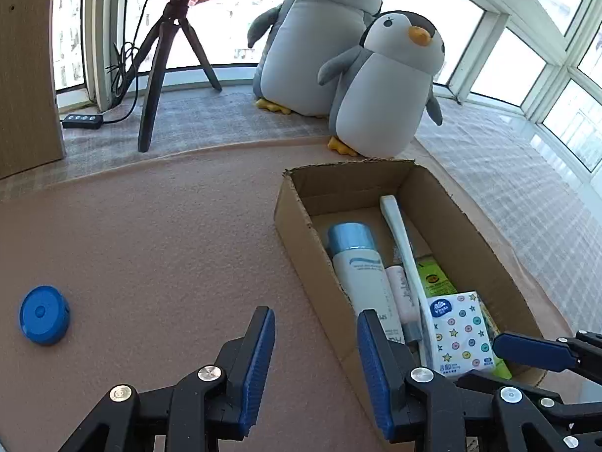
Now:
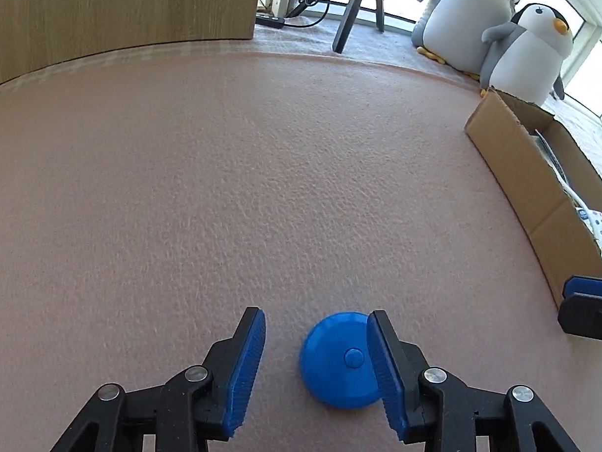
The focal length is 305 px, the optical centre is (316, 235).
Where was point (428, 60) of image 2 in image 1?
[267, 115]
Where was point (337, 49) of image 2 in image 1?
[142, 147]
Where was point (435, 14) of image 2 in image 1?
[269, 57]
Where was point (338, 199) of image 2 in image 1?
[95, 376]
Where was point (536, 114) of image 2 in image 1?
[384, 171]
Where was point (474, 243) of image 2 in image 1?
hidden
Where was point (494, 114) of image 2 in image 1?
[289, 206]
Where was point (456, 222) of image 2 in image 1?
hidden
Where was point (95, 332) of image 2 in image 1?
out of view
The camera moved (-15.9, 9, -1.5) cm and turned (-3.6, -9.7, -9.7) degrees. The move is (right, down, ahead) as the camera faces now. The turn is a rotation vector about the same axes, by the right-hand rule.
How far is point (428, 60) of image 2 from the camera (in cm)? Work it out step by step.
In image 1: (267, 115)
Lens distortion: too large to triangulate
Estimated depth ≈ 43.2 cm
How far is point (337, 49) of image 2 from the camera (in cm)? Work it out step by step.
In image 1: (142, 147)
Lens distortion: too large to triangulate
Estimated depth ≈ 34.6 cm
